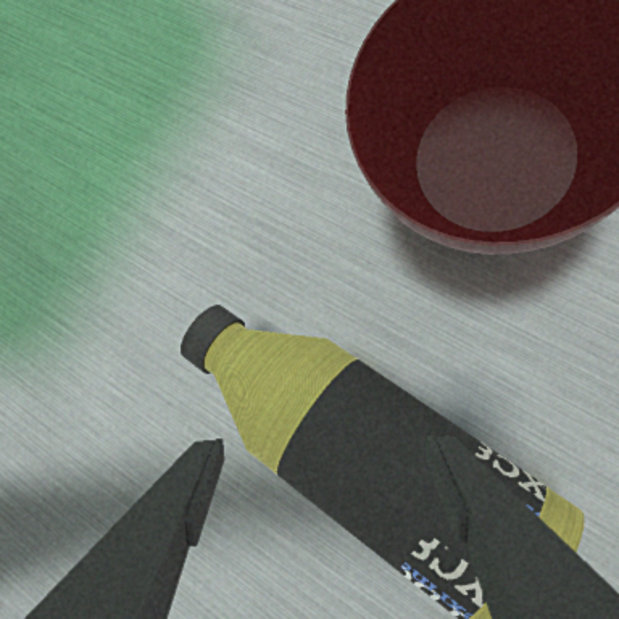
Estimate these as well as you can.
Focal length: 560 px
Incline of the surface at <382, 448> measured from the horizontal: 17 degrees
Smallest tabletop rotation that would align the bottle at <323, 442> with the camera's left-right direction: 35 degrees
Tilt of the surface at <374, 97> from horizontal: 74 degrees
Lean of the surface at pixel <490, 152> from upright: 90 degrees
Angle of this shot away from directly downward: 18 degrees
